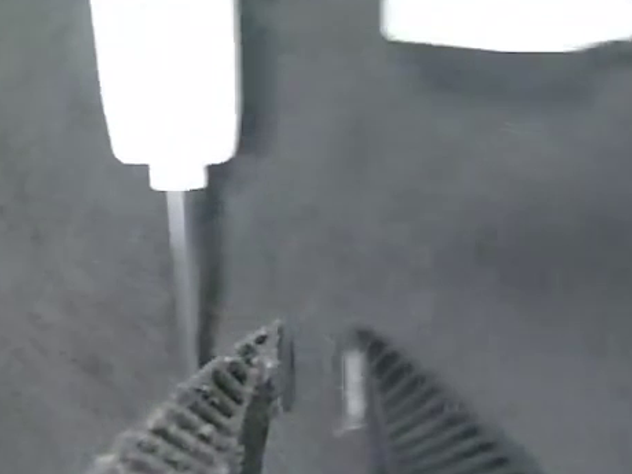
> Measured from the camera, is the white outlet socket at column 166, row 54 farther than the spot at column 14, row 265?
no
